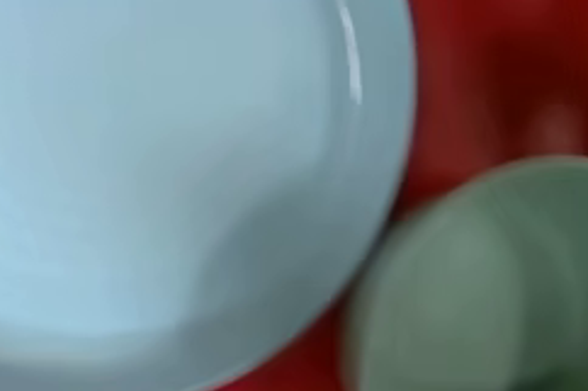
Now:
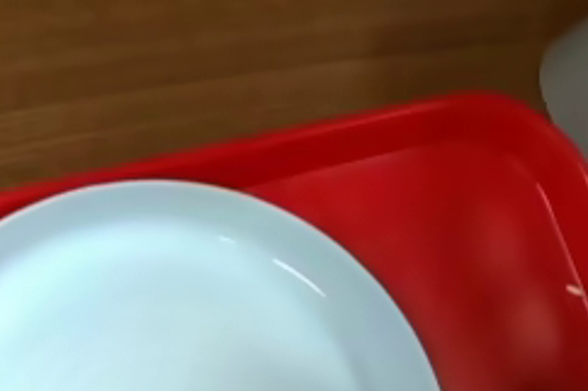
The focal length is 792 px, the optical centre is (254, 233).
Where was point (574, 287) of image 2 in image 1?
out of view
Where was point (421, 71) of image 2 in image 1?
out of view
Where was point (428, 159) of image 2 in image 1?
out of view
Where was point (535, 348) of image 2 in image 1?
out of view
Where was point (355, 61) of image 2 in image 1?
out of view
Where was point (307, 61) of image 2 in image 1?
out of view
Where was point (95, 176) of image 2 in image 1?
out of view
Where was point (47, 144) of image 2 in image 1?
out of view
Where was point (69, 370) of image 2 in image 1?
out of view
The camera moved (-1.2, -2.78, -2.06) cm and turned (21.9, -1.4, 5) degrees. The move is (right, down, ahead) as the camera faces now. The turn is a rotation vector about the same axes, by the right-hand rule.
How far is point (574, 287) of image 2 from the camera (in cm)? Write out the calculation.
Same point in image 1: out of view, so can't triangulate
Depth ≈ 30.2 cm
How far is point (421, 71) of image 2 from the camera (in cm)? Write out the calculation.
Same point in image 1: out of view, so can't triangulate
Depth ≈ 31.4 cm
